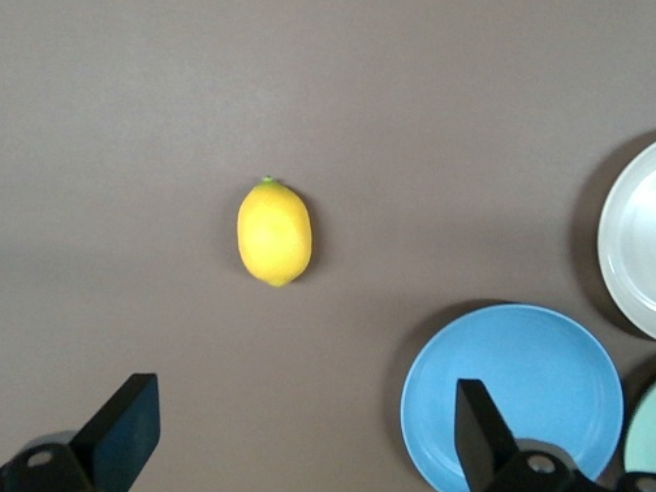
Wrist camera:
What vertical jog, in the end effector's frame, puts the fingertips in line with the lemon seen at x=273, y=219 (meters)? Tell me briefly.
Move 0.036 m up.
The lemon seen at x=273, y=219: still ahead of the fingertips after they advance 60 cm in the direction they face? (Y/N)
N
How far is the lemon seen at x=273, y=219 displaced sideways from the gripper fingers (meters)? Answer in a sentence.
Relative to the jaws, the side-to-side position of the lemon seen at x=273, y=219 is 0.042 m to the left.
